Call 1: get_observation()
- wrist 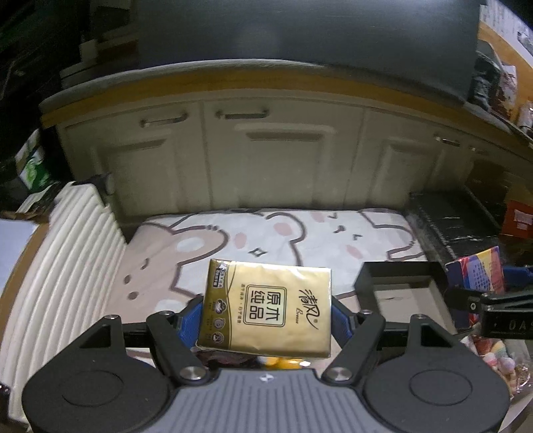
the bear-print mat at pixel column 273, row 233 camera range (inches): 22.5
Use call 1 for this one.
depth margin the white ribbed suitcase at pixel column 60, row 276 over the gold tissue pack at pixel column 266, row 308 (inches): 6.5
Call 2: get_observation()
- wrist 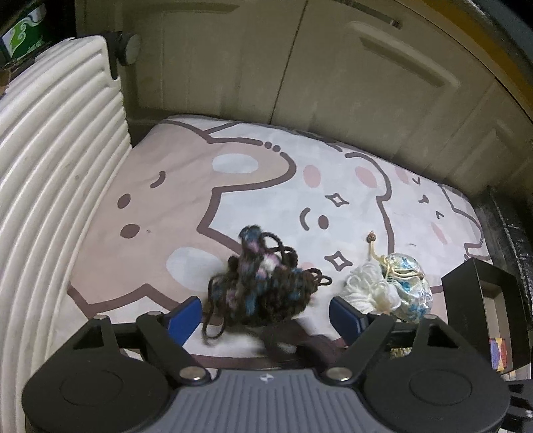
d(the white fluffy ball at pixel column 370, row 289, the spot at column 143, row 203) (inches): 11.0
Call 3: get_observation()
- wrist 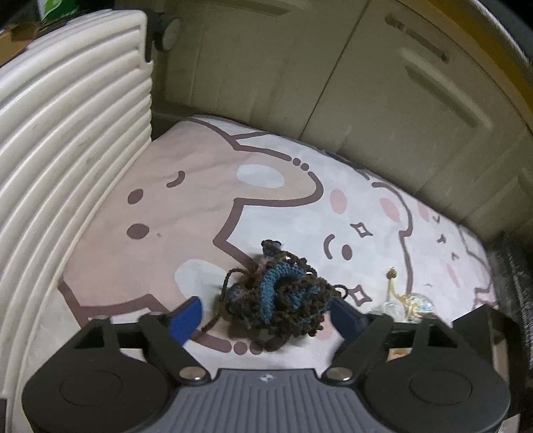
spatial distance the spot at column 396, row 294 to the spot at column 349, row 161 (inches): 10.0
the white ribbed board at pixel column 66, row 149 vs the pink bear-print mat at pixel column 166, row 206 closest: white ribbed board
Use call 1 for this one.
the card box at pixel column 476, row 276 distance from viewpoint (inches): 6.1
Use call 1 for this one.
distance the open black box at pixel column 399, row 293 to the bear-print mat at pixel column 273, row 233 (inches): 12.3
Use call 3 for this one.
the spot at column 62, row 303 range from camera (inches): 6.8
